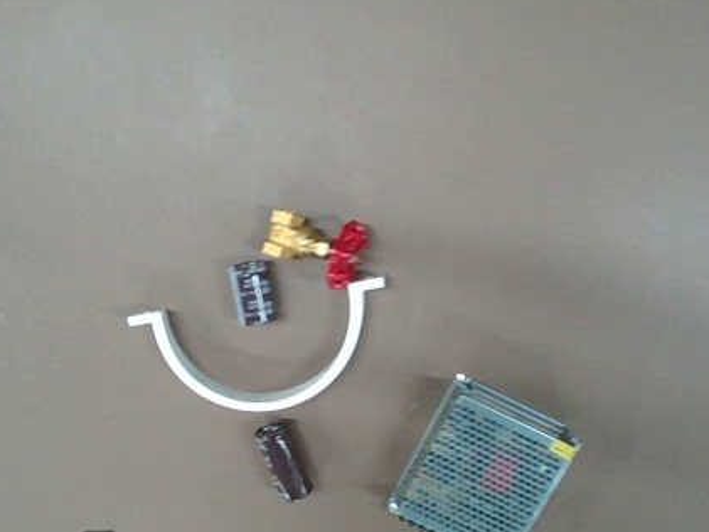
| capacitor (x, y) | 285,462 |
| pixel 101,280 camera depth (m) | 0.52 |
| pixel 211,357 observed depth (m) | 0.52 |
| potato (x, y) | potato not visible |
